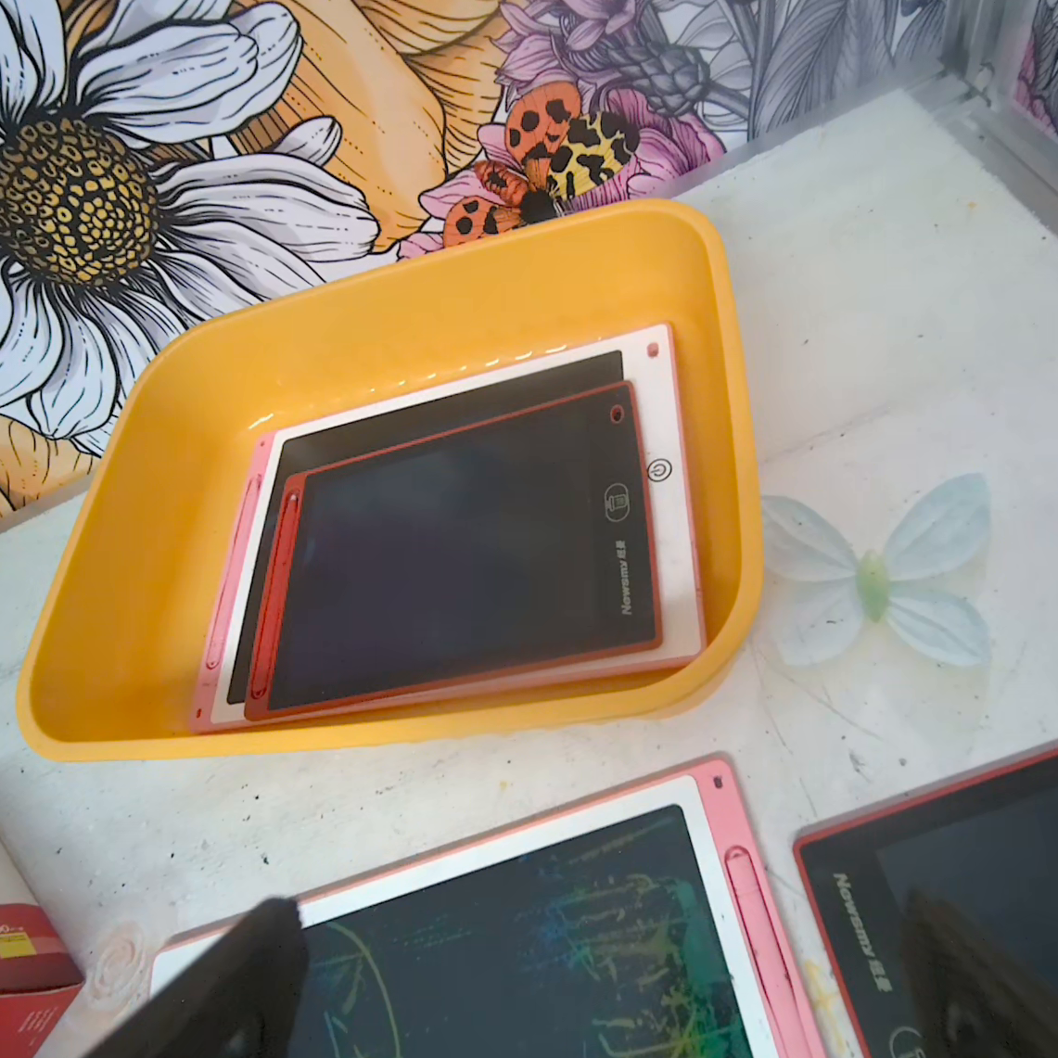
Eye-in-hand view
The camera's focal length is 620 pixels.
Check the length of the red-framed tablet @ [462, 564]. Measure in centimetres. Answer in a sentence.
The overall length of the red-framed tablet @ [462, 564] works out to 23 centimetres.
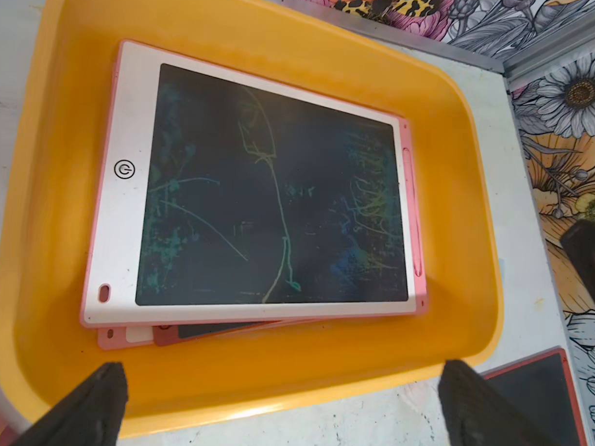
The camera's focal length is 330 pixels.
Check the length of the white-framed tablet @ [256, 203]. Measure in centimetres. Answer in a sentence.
The overall length of the white-framed tablet @ [256, 203] works out to 28 centimetres.
